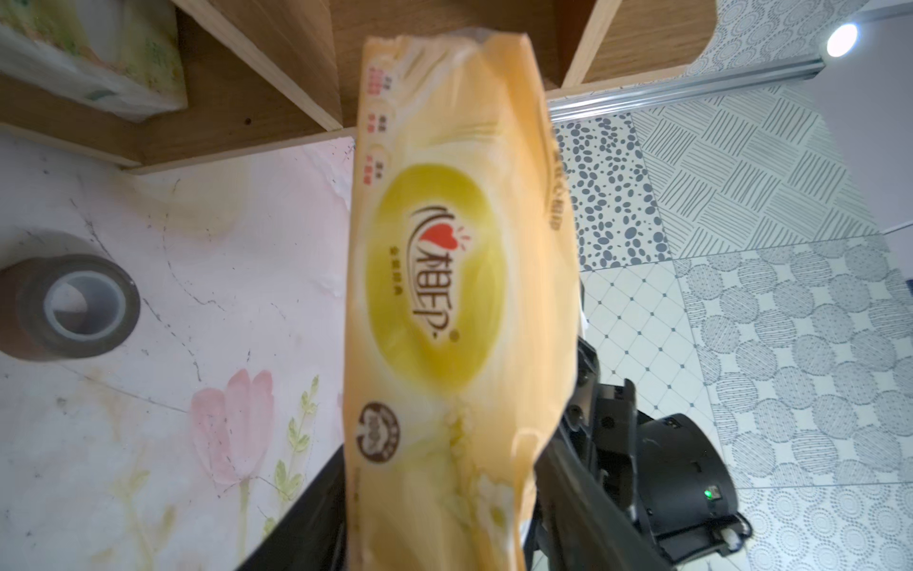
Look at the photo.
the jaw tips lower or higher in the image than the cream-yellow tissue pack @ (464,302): lower
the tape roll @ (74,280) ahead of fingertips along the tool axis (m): 0.10
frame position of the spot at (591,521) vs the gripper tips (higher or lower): lower
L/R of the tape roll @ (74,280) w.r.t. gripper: left
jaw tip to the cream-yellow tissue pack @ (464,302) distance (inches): 2
